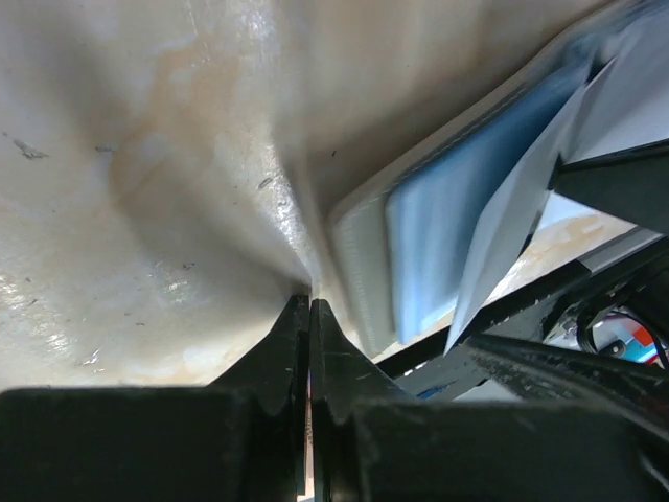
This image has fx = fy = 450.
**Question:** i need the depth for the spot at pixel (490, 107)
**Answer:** Roughly 11.7 centimetres from the viewpoint.

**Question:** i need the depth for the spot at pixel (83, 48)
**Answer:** Roughly 6.4 centimetres from the viewpoint.

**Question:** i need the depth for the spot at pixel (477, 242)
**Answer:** Roughly 15.7 centimetres from the viewpoint.

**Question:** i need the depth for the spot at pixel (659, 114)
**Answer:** Roughly 17.1 centimetres from the viewpoint.

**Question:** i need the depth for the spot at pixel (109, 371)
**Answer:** Roughly 12.4 centimetres from the viewpoint.

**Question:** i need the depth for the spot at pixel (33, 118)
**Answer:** Roughly 6.7 centimetres from the viewpoint.

